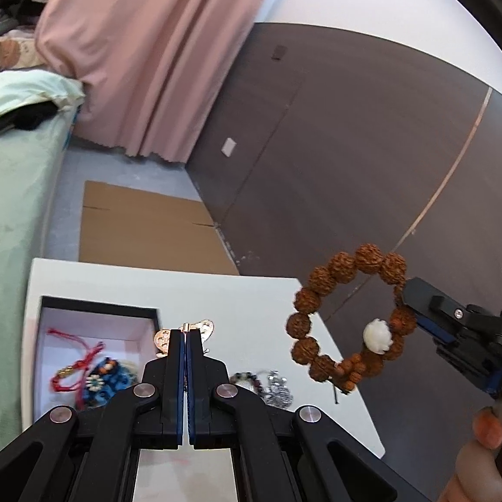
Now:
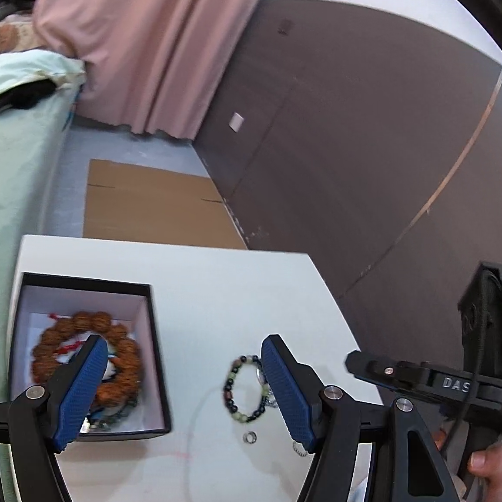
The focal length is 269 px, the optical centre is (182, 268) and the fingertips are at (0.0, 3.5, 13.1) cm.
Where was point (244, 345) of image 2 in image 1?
[239, 364]
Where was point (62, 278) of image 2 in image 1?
[77, 302]
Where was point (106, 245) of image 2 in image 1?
[112, 271]
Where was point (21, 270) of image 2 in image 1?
[34, 293]
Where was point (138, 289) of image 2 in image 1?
[145, 312]
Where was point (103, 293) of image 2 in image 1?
[113, 316]
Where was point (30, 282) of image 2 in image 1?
[48, 304]
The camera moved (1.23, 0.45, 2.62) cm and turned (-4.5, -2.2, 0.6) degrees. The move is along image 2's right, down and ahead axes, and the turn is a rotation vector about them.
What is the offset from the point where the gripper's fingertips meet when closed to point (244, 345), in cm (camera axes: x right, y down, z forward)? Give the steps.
Match in image 1: (239, 364)
Lens distortion: small
With the camera's turn undone = (239, 364) rotated by (4.5, 2.2, -0.6) degrees = (249, 341)
Disparity in x = 249 - 244 = 5 px, too small to triangulate
Depth ≈ 27.7 cm
Right of the camera ≈ 6.6 cm
Down from the camera ≈ 8.4 cm
Offset = (right, down, depth) - fingertips = (6.6, 8.4, 27.7) - (0.0, 3.5, 13.1) = (6.6, 4.9, 14.6) cm
Between the fingers? no
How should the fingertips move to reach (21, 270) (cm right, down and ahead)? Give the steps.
Match in image 1: (34, 293)
Lens distortion: too large to triangulate
Depth ≈ 23.6 cm
Right of the camera ≈ -16.3 cm
Down from the camera ≈ 0.3 cm
Offset = (right, down, depth) - fingertips = (-16.3, 0.3, 23.6) - (0.0, 3.5, 13.1) = (-16.3, -3.2, 10.5) cm
Between the fingers? no
